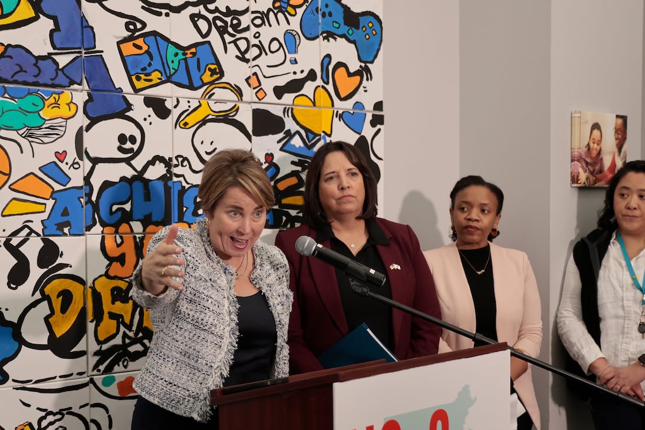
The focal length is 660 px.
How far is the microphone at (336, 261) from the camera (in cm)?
164.5
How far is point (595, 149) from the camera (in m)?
3.197
